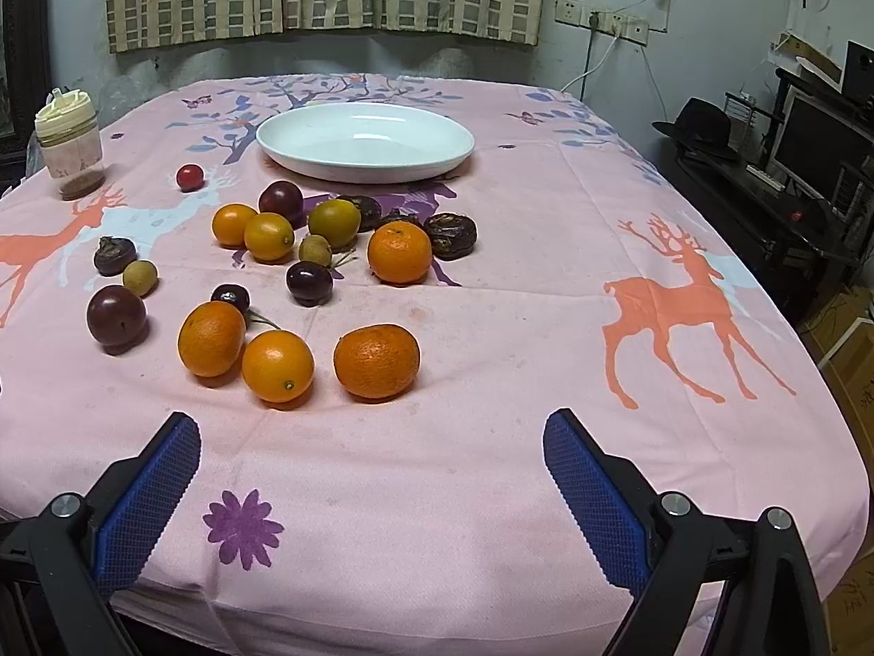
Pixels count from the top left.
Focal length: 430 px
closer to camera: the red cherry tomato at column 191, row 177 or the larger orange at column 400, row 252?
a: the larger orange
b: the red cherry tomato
a
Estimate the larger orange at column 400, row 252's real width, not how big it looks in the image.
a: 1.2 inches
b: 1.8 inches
b
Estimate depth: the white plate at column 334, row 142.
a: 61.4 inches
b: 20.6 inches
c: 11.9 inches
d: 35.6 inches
b
